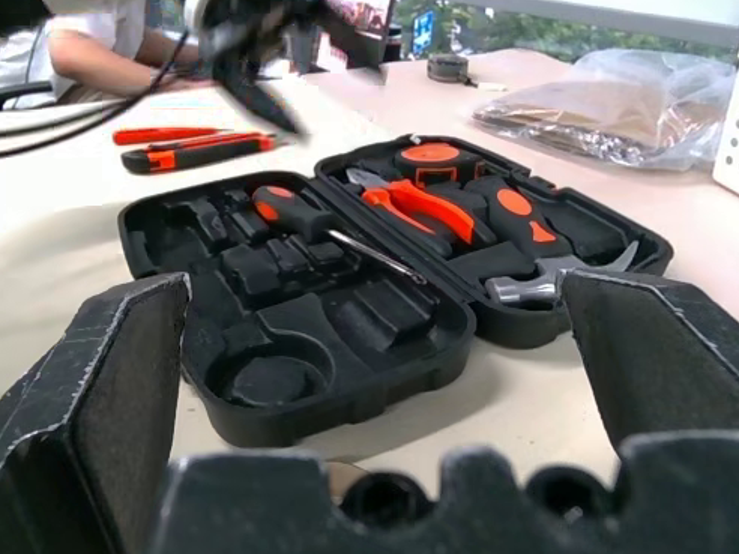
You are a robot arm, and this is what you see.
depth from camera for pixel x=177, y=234 40.7 centimeters
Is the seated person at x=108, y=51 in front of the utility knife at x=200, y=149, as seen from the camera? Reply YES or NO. NO
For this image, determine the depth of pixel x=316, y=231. 38.5 centimeters
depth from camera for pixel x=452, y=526 4.4 centimeters
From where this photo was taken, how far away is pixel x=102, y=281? 38.3 centimeters
